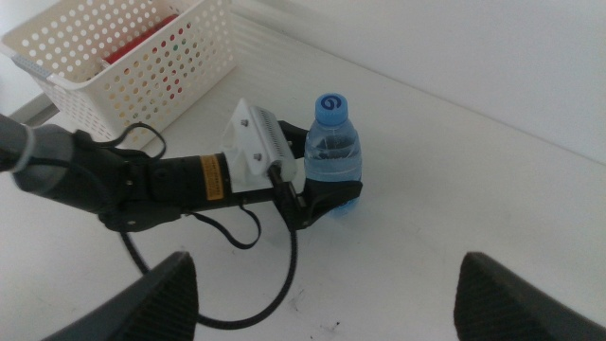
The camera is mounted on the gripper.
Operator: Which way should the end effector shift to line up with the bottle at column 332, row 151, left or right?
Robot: Right, I think.
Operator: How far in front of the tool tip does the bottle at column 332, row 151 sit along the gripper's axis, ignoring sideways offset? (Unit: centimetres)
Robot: 31.4 cm more.
